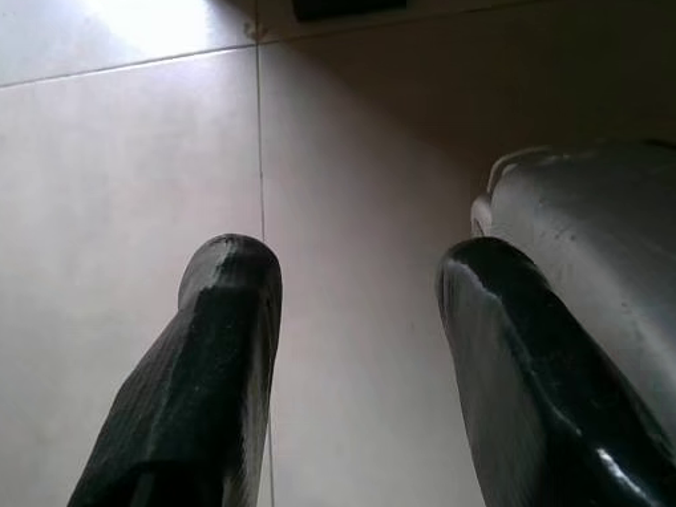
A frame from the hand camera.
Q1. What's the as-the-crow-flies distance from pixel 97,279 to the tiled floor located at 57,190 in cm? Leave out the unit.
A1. 11.8

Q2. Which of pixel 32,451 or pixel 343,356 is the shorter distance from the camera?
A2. pixel 343,356

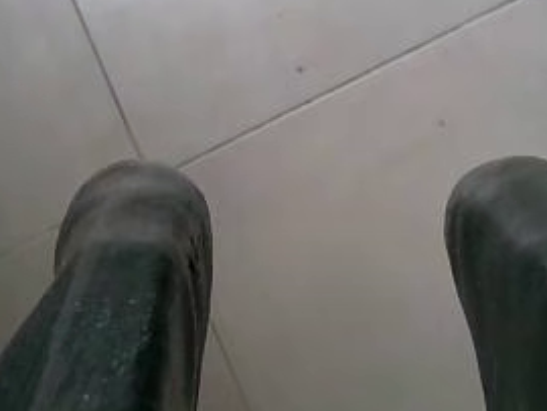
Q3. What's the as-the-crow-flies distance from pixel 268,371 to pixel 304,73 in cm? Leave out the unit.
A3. 25.2

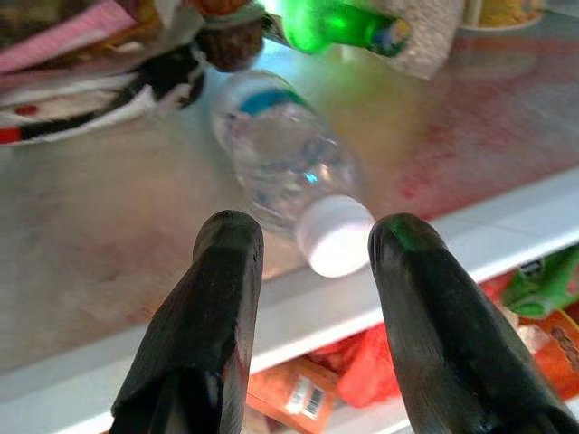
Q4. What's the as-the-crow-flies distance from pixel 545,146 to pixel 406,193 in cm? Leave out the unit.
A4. 9.1

